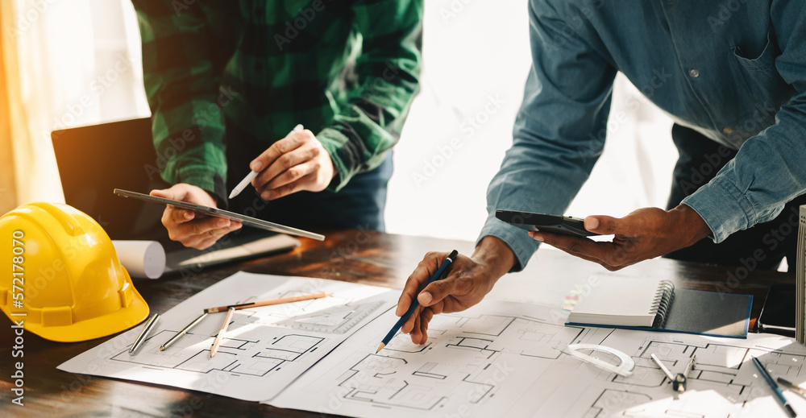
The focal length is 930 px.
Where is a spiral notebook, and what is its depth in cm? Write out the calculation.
Position in the image: (661, 308)
Edges: (579, 302), (749, 315)
Span in the image = sqrt((749 - 579)^2 + (315 - 302)^2) = 170 px
Real span: about 19.0 cm
Depth = focal length * real span / span in the image = 930 * 19.0 / 170 = 103.9 cm
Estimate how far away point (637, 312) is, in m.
1.011
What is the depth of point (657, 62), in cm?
118.7
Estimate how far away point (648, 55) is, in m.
1.185
